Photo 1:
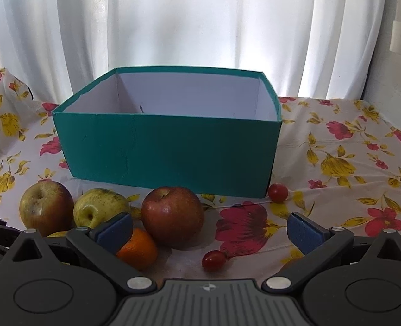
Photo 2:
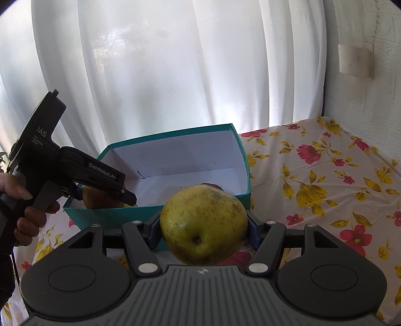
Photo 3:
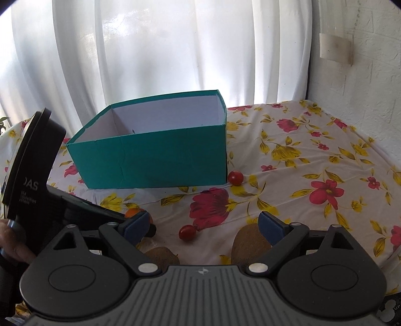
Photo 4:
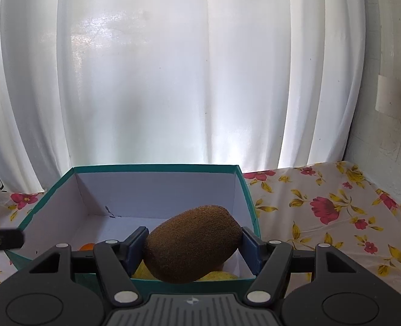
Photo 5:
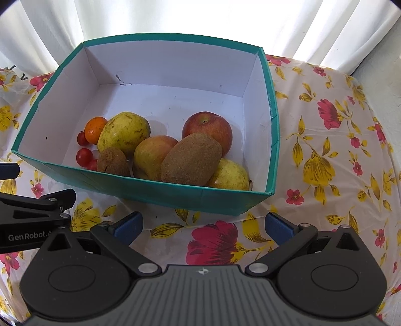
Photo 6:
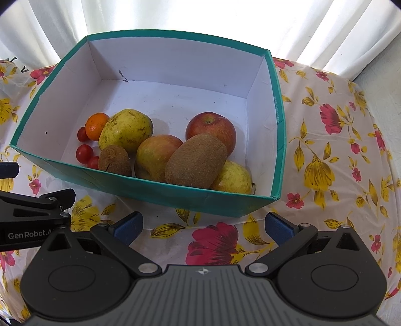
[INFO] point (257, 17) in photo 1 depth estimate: 17.8 inches
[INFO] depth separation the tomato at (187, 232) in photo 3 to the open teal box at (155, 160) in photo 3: 2.2 inches
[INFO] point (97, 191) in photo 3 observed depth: 12.9 inches
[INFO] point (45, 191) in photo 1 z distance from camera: 8.8 inches
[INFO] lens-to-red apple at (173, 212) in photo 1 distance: 8.5 inches
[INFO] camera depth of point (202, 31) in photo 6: 12.5 inches
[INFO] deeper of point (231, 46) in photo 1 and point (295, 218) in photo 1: point (231, 46) in photo 1
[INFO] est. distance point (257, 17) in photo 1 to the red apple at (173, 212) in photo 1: 18.5 inches
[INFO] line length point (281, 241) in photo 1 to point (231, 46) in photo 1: 17.5 inches
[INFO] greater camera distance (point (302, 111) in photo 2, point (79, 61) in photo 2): point (302, 111) in photo 2
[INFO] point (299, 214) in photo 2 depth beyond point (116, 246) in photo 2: 8.0 inches
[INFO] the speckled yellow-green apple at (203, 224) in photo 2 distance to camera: 3.7 inches
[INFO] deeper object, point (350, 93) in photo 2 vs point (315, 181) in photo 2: point (350, 93) in photo 2
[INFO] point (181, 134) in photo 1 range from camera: 9.8 inches
